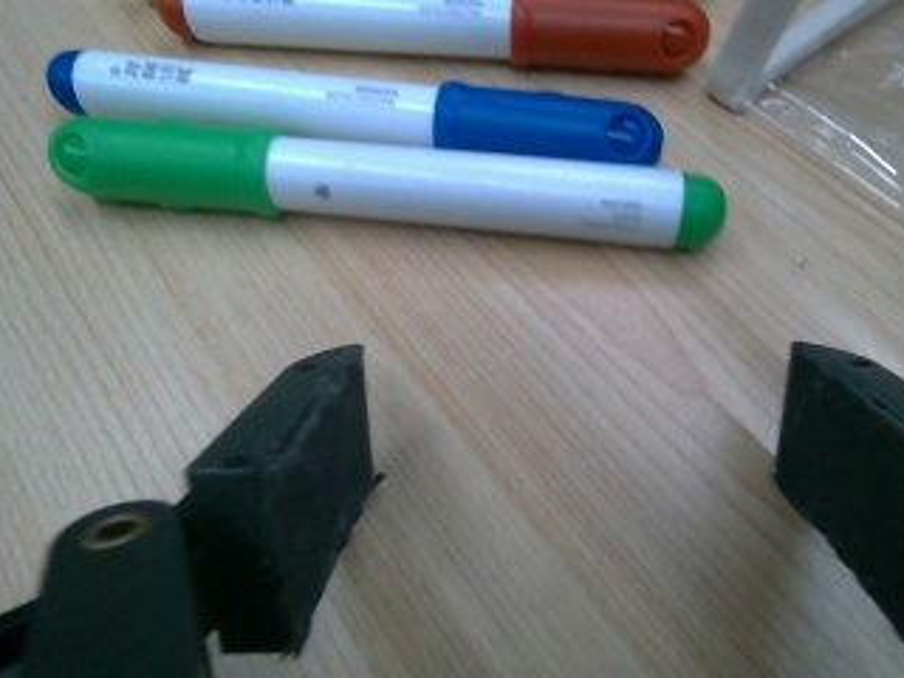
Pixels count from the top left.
To touch the green marker seen at (x=179, y=165) and then the blue-capped marker seen at (x=456, y=117), should the gripper travel to the right or left? Answer: right
Which way would a fan aimed from the green marker seen at (x=179, y=165) at the blue-capped marker seen at (x=456, y=117) push the air, right or left as seen by the camera? Answer: right
